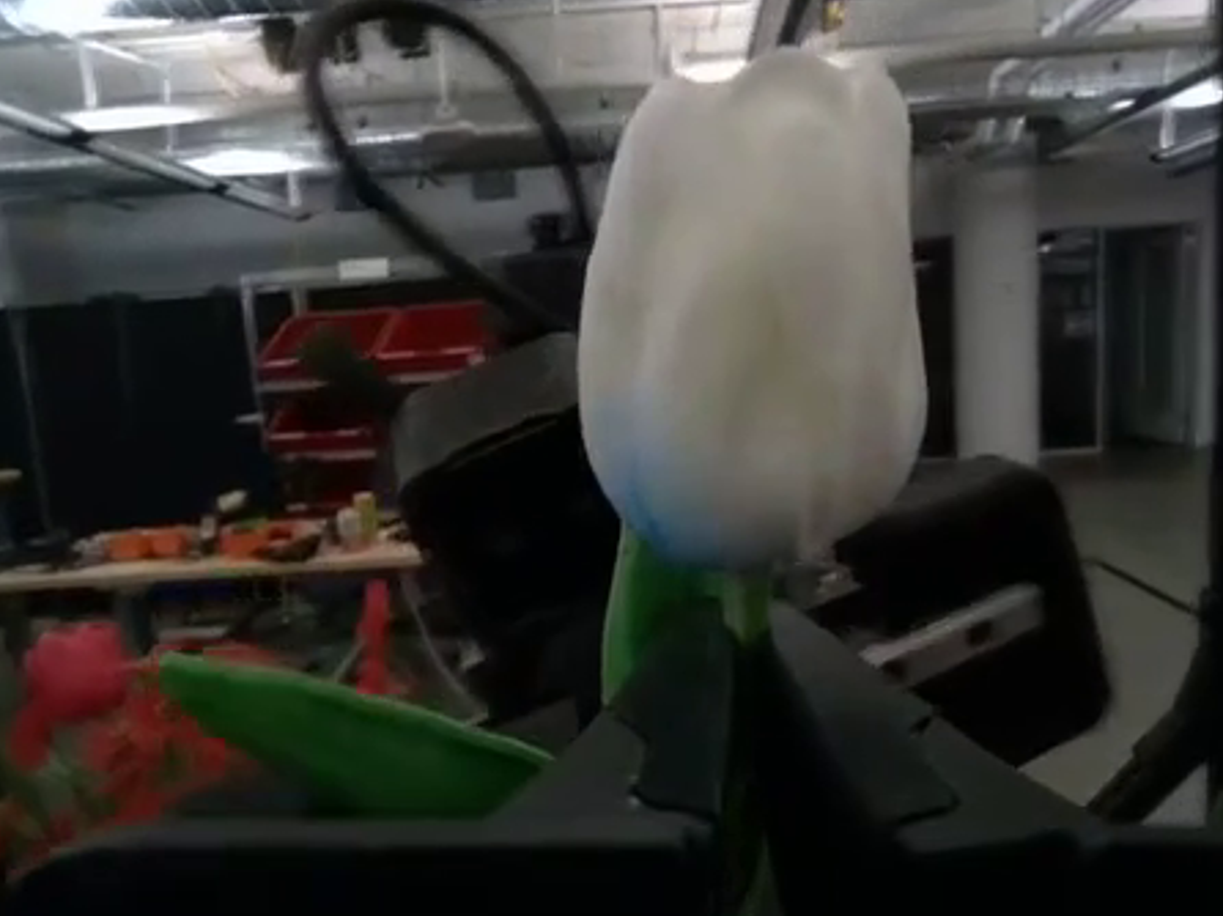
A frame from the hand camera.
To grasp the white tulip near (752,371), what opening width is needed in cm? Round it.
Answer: 4 cm
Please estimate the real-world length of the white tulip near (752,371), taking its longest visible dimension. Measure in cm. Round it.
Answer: 5 cm
